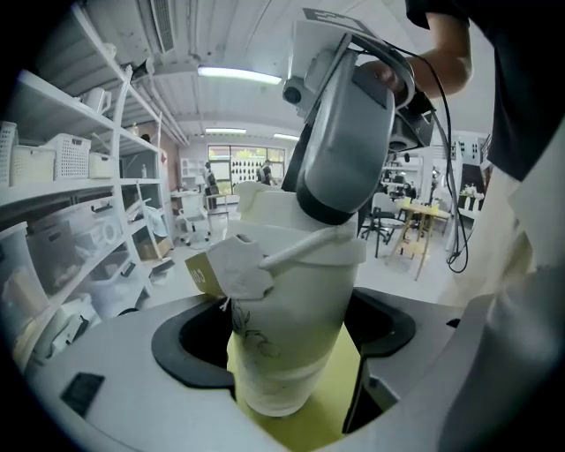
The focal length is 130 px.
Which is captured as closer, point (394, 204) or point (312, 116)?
point (312, 116)

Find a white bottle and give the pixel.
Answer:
(291, 344)

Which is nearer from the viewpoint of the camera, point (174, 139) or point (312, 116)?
point (312, 116)

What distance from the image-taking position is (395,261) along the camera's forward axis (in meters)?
1.52

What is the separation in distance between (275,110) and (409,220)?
385.9 cm

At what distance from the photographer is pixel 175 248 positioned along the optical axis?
1693mm

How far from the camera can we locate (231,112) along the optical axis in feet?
9.24

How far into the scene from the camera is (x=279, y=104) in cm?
263.1

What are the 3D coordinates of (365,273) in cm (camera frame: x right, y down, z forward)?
(90.4, 55.0, 135.7)

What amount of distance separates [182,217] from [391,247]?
3380 mm

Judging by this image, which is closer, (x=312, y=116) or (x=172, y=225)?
(x=312, y=116)

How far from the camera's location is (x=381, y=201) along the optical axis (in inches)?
71.20

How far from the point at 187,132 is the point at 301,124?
149.80 inches

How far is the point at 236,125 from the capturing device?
3302mm

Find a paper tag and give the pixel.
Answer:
(231, 265)

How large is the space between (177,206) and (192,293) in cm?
219.0

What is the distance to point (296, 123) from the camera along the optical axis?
144.65 inches

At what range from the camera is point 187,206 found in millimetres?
2219

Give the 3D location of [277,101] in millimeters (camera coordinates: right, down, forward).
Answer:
(-221, -2943, 2481)
